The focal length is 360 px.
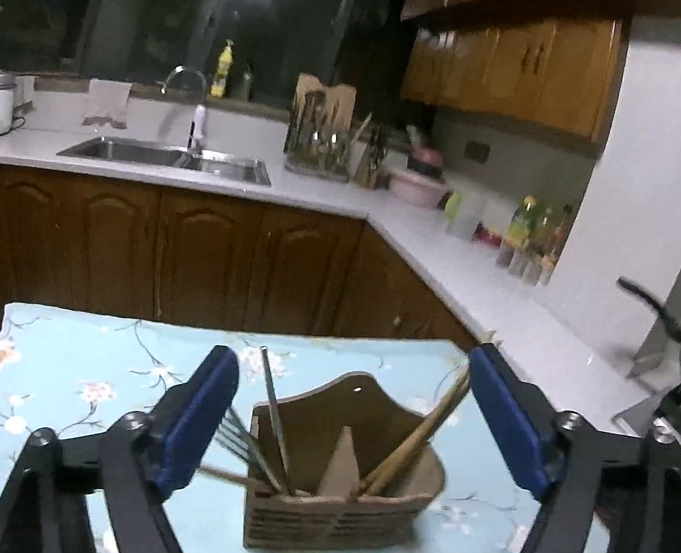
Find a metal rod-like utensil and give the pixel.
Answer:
(275, 425)

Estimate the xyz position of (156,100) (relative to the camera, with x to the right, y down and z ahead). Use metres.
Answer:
(-0.830, -0.769, 1.314)

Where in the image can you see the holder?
(345, 495)

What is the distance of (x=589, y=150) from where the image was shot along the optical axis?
80.7cm

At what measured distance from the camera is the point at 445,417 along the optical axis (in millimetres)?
265

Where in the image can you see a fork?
[240,437]

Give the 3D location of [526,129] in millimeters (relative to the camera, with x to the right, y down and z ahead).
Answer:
(644, -503, 1049)

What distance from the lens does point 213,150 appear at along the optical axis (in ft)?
4.88

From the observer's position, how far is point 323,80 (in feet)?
5.27

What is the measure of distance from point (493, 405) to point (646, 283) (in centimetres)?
79.2

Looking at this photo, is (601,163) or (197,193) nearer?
(601,163)

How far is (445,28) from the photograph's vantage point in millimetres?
1310

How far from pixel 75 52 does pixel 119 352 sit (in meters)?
1.77

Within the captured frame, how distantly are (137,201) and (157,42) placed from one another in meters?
0.95

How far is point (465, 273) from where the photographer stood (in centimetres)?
93.2

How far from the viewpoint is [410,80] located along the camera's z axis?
1580 mm

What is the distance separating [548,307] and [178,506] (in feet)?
3.06

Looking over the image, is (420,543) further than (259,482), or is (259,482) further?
(420,543)

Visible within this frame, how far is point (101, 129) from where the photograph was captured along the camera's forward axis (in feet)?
4.20

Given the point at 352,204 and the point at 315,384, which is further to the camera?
the point at 352,204

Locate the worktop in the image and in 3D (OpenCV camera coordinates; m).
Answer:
(77, 396), at (-0.309, 0.146, 0.323)
